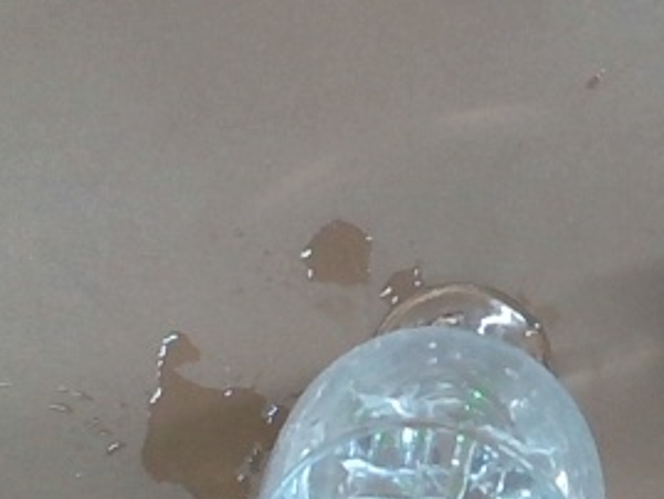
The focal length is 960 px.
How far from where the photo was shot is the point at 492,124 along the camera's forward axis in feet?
1.17

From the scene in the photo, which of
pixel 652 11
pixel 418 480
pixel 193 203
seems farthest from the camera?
pixel 193 203

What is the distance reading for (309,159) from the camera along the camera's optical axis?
369 millimetres

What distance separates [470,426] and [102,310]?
23.0cm

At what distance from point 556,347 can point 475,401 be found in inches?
6.74

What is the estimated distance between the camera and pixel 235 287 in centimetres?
37.8

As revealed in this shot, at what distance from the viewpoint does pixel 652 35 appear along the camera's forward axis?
34.2 centimetres

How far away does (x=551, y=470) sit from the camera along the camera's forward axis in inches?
7.47

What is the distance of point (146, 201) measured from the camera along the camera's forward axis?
0.38m

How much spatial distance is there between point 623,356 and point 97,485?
0.702ft

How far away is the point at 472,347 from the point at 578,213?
0.531ft

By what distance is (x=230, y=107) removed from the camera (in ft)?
1.22

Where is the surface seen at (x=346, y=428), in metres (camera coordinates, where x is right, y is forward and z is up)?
(0.003, 0.196, -0.036)

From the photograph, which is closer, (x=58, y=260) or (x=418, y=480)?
(x=418, y=480)

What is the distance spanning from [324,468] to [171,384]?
203 mm

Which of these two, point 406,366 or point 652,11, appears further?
point 652,11

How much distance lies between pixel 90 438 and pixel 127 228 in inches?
3.37

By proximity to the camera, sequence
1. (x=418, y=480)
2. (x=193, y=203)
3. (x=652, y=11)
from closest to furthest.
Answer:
(x=418, y=480) < (x=652, y=11) < (x=193, y=203)

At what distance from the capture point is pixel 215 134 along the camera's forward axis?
37.5 cm

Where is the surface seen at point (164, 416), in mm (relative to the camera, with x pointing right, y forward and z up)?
(-65, 387, -66)

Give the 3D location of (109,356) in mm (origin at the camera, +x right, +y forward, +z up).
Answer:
(-86, 389, -42)

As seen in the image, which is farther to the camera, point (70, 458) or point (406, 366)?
point (70, 458)

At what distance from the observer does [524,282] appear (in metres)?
0.36
